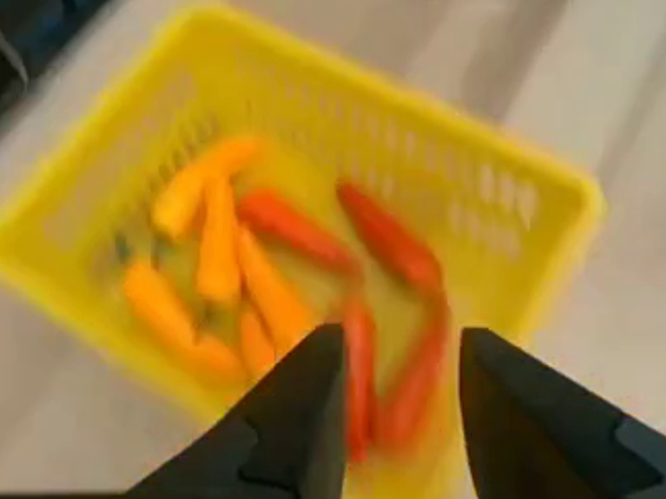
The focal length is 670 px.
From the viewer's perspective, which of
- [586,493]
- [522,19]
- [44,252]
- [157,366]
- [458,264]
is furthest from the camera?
[522,19]

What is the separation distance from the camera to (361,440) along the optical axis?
204mm

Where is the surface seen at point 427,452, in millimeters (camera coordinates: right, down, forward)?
(27, 58, 190)

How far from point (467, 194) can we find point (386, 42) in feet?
0.33

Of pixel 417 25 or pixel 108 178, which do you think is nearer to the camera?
pixel 108 178

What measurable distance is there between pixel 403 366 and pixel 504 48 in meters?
0.15

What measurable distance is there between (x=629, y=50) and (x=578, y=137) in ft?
0.16

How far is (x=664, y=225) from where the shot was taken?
241mm

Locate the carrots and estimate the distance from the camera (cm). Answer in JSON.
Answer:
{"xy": [229, 273], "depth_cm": 23.0}

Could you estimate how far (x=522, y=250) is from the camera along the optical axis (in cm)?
21.2

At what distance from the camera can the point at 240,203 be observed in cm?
24.1

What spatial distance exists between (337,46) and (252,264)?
0.371 feet

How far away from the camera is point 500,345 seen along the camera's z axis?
0.10m

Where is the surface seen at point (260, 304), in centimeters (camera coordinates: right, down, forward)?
(-2.5, 1.9, 22.8)

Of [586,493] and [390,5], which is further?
[390,5]

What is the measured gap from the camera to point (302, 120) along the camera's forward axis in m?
0.24

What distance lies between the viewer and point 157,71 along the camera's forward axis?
223mm

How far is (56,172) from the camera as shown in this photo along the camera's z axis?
0.21 m
